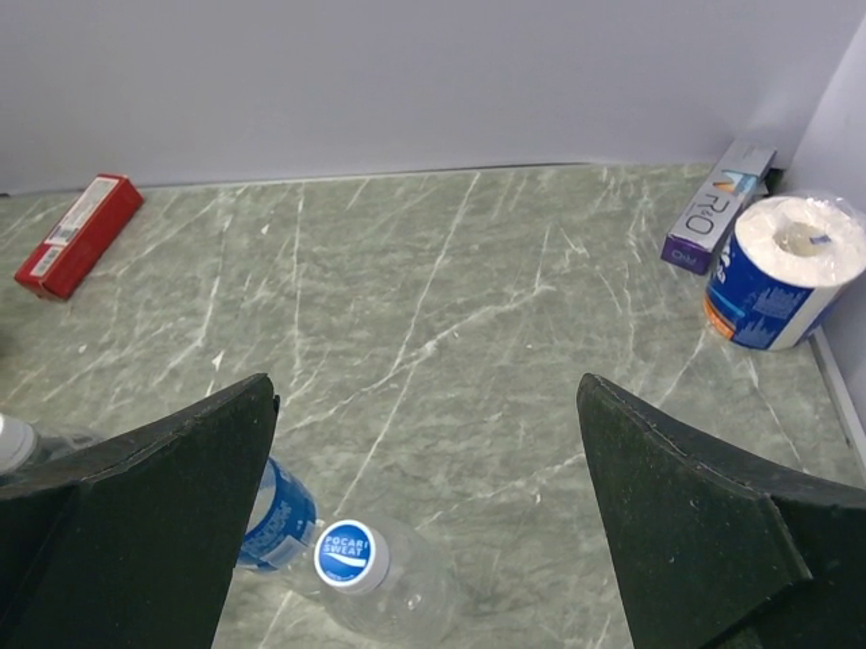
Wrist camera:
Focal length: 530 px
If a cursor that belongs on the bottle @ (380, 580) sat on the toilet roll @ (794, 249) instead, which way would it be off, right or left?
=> right
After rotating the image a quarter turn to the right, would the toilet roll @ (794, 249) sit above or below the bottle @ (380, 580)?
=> below
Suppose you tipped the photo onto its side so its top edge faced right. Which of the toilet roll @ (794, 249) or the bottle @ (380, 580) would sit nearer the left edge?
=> the bottle
